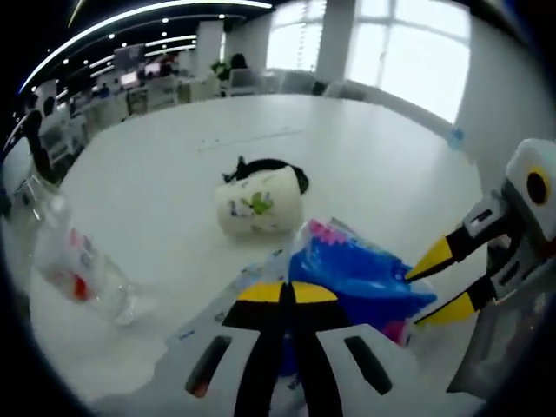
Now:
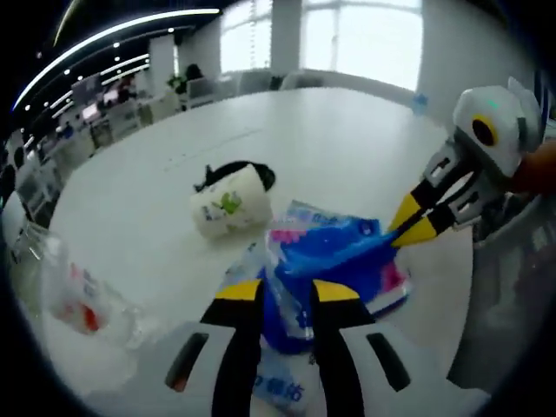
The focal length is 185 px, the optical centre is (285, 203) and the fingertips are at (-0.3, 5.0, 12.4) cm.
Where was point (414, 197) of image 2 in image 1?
[448, 243]
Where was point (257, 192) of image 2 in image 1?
[292, 198]
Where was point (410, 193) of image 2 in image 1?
[445, 237]
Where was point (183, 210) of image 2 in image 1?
[207, 200]
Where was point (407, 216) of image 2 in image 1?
[437, 262]
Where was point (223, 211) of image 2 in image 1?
[251, 210]
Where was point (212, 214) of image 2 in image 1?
[238, 210]
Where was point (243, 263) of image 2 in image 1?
[264, 266]
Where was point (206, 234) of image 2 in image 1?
[228, 229]
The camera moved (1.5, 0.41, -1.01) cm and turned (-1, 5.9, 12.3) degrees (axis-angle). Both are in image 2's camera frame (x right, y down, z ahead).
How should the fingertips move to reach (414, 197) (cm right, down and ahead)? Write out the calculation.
Match in image 1: (448, 243)
Lens distortion: too large to triangulate
Depth by eye ≈ 14.2 cm
Right of the camera ≈ 12.1 cm
Down from the camera ≈ -0.6 cm
Offset = (right, down, depth) - fingertips = (12.1, -0.6, 14.2) - (-0.3, 5.0, 12.4) = (12.4, -5.6, 1.8) cm
Would closing now pinch that exact spot? no
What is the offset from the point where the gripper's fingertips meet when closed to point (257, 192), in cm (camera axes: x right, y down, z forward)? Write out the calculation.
Match in image 1: (292, 198)
Lens distortion: small
Without the rotation = (292, 198) rotated by (1, -5.9, -12.3) degrees = (271, 195)
Parallax in x = 271 - 257 = 14 px
Pixels from centre = 271 - 285 = -14 px
Depth = (focal length · move right - pixels from centre · move ahead) / parallax = (185 · 1.5 - (-14) · (-1.01)) / 14 = (277.5 - 14.14) / 14 = 263.36 / 14 = 18.8 cm
Right of the camera = (x - centre x) · depth / focal length = (257 - 285) · 18.8 / 185 = -2.8 cm
Down from the camera = (y - centre y) · depth / focal length = (192 - 203) · 18.8 / 185 = -1.1 cm
Offset = (right, down, depth) - fingertips = (-2.8, -1.1, 18.8) - (-0.3, 5.0, 12.4) = (-2.5, -6.1, 6.4) cm
Would closing now pinch that exact spot? no
